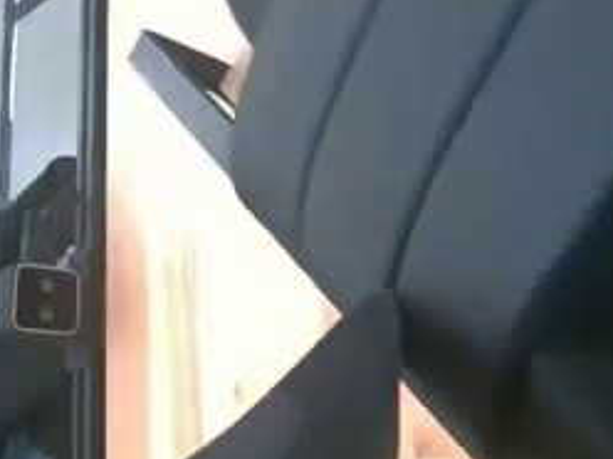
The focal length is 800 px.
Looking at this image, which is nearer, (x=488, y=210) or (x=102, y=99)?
(x=488, y=210)

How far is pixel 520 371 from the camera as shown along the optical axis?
90 millimetres

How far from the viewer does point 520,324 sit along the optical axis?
91 millimetres

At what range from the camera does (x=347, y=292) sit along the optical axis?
0.113m

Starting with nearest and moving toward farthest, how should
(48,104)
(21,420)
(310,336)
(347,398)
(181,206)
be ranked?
(347,398), (310,336), (181,206), (21,420), (48,104)

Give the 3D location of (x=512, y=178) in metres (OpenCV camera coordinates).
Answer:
(0.023, -0.006, 0.089)

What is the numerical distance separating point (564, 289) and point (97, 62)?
56.5 centimetres

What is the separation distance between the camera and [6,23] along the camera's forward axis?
281.2 cm

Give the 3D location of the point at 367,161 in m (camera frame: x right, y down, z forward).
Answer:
(0.008, -0.009, 0.107)

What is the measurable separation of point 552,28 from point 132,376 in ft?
1.492

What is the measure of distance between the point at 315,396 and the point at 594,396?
0.027 meters

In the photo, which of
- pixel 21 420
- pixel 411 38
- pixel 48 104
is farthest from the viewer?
pixel 48 104

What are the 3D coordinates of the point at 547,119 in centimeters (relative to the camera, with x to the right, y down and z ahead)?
(2.7, -1.2, 8.6)

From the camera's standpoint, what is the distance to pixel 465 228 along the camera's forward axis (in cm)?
9.4

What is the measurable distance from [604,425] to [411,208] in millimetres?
39

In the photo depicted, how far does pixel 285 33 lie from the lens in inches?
4.74

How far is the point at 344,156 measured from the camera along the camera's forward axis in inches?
4.37

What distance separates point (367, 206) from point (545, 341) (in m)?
0.031

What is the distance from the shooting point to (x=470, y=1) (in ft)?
0.310

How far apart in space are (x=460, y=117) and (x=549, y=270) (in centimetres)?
2.2

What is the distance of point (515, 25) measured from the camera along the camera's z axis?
0.090 meters

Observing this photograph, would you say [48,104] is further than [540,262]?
Yes
